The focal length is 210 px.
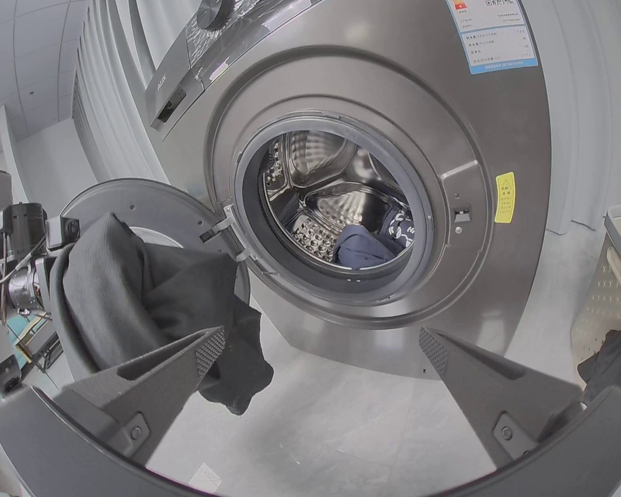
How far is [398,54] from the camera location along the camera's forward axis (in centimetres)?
12.8

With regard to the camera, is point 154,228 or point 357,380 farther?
point 357,380

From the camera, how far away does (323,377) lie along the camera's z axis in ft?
1.90

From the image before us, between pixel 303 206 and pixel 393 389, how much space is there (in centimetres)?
59.7

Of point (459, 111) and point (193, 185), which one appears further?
point (193, 185)

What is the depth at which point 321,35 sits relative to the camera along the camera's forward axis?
0.463 ft

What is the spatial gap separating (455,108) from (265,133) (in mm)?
220

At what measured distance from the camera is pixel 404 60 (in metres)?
0.13

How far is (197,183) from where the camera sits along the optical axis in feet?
1.27

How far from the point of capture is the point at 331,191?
2.004ft

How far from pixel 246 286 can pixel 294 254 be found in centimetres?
12.6

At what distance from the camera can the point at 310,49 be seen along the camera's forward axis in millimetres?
156

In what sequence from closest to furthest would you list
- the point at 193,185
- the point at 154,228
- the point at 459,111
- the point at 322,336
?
the point at 459,111
the point at 154,228
the point at 193,185
the point at 322,336

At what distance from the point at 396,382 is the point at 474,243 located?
45.3 cm

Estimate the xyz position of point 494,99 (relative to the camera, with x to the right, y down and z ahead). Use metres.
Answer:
(0.158, -0.122, 0.113)

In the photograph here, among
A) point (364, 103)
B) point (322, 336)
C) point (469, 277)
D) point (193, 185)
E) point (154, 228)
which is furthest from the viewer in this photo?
point (322, 336)

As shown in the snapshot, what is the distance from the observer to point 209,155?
326 mm

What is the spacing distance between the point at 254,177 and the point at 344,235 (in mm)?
231

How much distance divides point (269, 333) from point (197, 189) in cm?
61.0

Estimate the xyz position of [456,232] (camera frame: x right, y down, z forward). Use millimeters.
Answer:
(168, -15, 212)

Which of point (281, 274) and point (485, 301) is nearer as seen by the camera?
point (485, 301)

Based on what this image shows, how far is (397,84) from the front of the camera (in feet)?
0.49

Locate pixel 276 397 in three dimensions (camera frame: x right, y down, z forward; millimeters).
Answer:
(-103, 454, 571)
